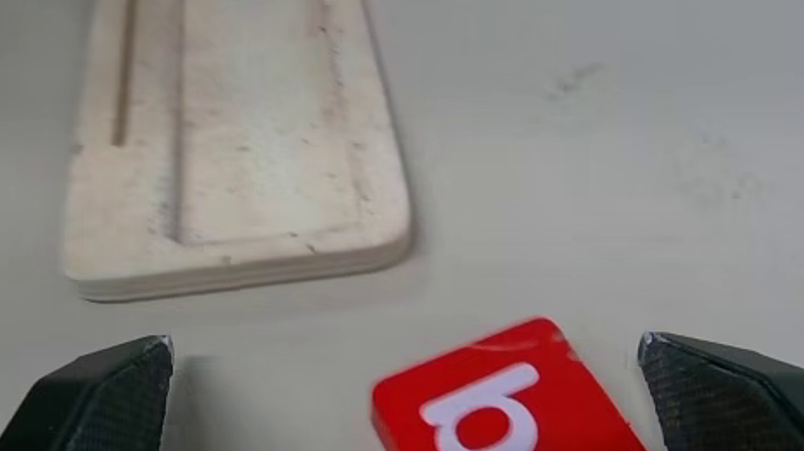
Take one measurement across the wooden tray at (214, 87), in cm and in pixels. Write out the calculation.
Actual size ≈ 6.1 cm
Edges: (83, 87), (384, 87)
Apparent size = 384 − 83 = 301 px
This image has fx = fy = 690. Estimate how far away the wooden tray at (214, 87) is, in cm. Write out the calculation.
Distance = focal length × actual size / apparent size = 690 × 6.1 / 301 = 14.0 cm
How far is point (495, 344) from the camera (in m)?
0.104
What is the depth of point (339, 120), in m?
0.137
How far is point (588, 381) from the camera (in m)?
0.100
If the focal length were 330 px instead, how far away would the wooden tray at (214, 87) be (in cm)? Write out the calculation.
Distance = focal length × actual size / apparent size = 330 × 6.1 / 301 = 6.7 cm
